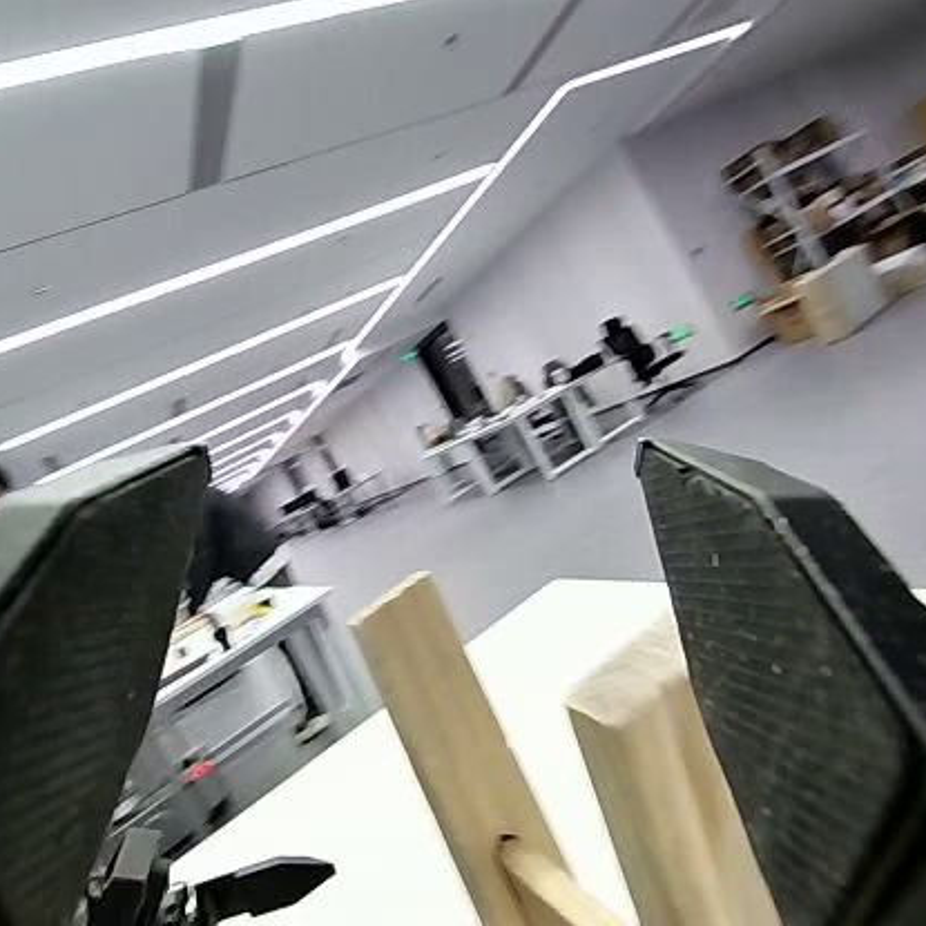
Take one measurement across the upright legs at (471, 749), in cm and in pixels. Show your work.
Physical size: about 3.6 cm
Edges: (415, 776), (504, 734)
Apparent size = sqrt((504 - 415)^2 + (776 - 734)^2) = 98 px
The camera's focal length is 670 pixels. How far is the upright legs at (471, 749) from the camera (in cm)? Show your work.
Distance from the camera = focal length * physical size / apparent size = 670 * 3.6 / 98 = 24.6 cm
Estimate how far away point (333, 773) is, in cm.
74.4
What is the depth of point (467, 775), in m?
0.247
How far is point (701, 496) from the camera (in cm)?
8.1
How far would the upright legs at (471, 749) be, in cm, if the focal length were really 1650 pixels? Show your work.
Distance from the camera = focal length * physical size / apparent size = 1650 * 3.6 / 98 = 60.6 cm
